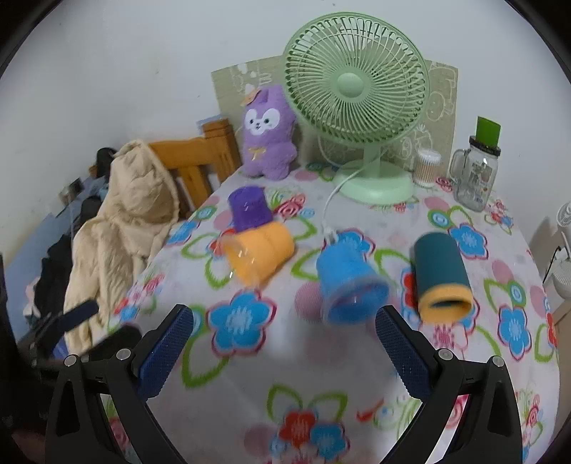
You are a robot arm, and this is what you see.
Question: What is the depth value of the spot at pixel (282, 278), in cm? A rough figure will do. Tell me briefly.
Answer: Somewhere near 29 cm.

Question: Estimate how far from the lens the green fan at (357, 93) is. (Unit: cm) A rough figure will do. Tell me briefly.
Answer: Roughly 22 cm.

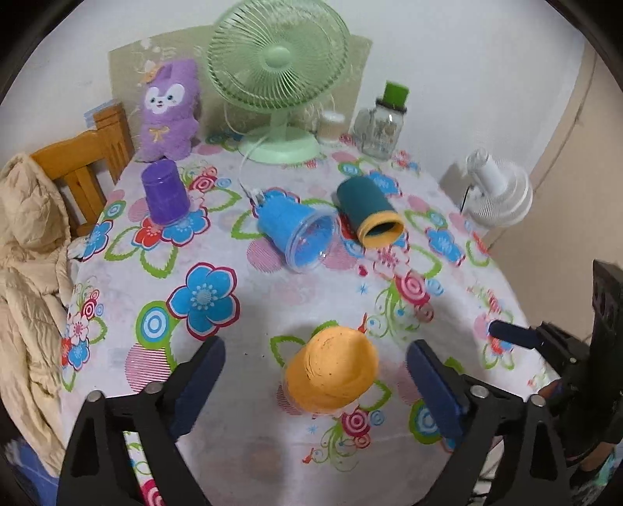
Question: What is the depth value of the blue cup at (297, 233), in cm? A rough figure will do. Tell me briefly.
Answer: Somewhere near 24 cm.

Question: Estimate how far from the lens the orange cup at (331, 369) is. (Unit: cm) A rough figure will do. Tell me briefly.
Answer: Roughly 15 cm.

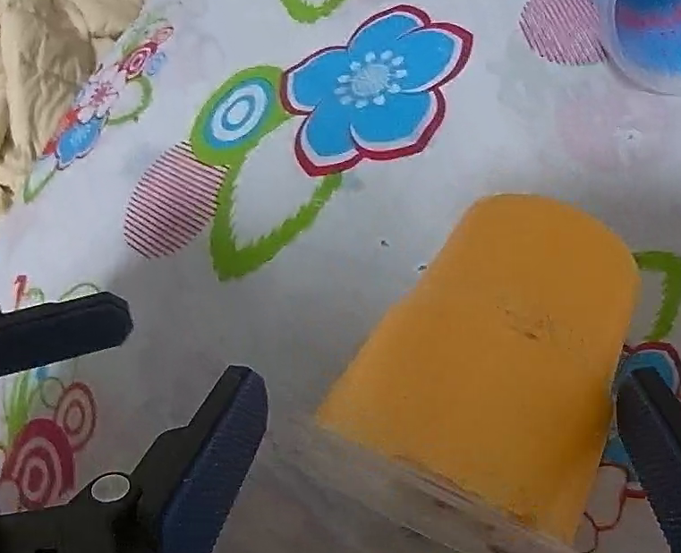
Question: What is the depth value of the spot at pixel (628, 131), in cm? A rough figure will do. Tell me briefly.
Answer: Somewhere near 17 cm.

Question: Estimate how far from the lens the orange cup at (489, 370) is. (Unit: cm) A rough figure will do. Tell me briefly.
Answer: Roughly 10 cm.

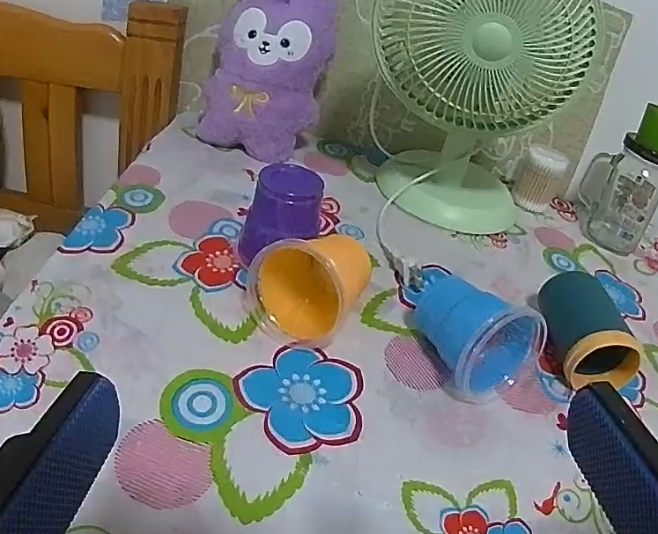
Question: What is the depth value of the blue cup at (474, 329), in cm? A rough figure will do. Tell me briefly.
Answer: Somewhere near 35 cm.

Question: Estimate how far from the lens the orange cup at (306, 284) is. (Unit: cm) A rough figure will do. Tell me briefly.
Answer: Roughly 40 cm.

